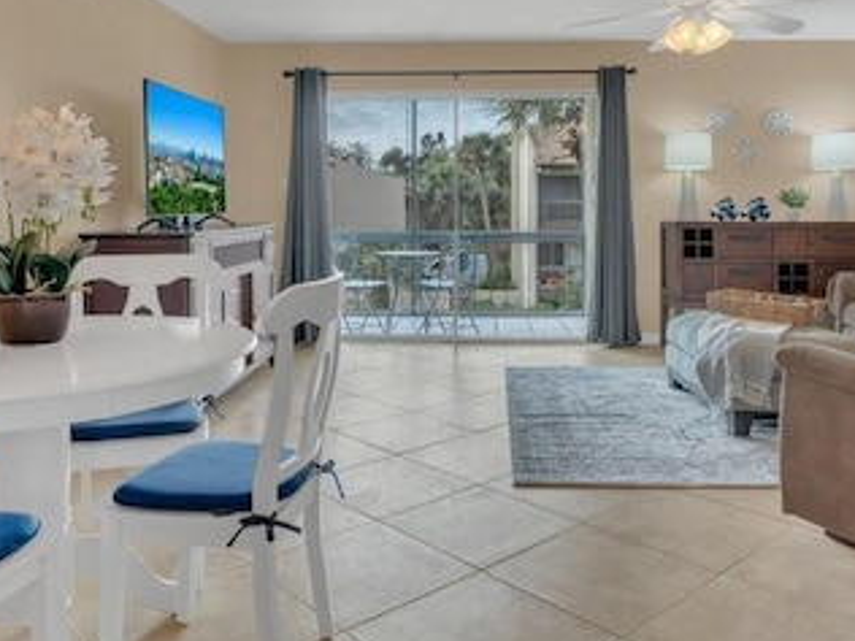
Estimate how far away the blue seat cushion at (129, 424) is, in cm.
218.9
